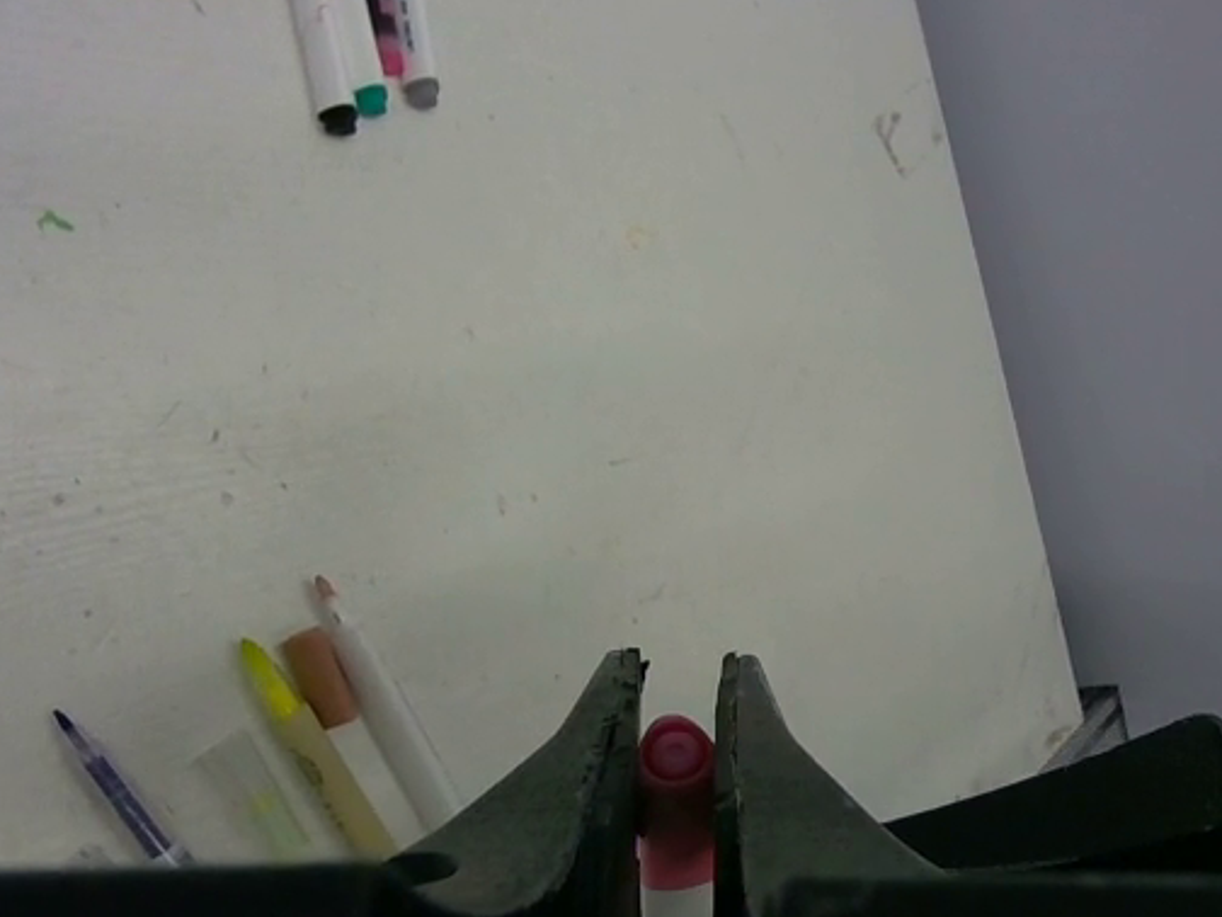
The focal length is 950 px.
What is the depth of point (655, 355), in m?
0.43
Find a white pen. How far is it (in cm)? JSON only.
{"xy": [393, 726], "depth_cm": 30.0}
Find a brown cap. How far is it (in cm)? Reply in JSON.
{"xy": [309, 648], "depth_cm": 28.3}
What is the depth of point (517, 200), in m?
0.38
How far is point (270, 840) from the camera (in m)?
0.27
